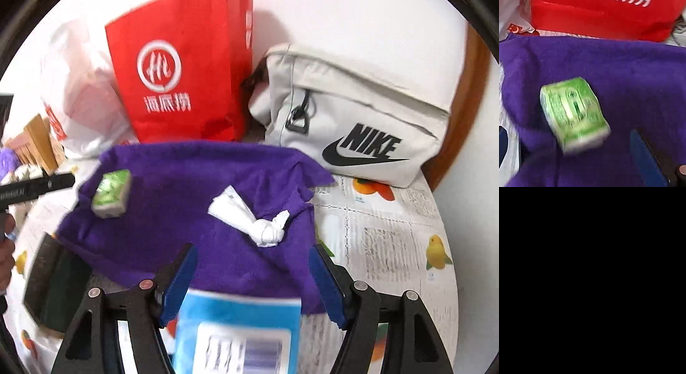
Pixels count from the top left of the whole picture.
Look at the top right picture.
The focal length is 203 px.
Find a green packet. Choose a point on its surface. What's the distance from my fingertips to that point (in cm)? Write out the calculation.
Where the fingertips would meet: at (568, 129), depth ≈ 13.1 cm
Green packet: at (574, 113), depth ≈ 20.3 cm
Forward = object depth − fingertip depth = 20.3 − 13.1 = 7.2 cm
Right of the fingertips ≈ 0.6 cm
Down from the fingertips ≈ 0.2 cm
Straight-line distance = √(forward² + right² + down²) = √(7.2² + 0.6² + 0.2²) = 7.2 cm
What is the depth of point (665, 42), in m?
0.347
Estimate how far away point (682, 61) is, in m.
0.298
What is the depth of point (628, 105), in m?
0.247
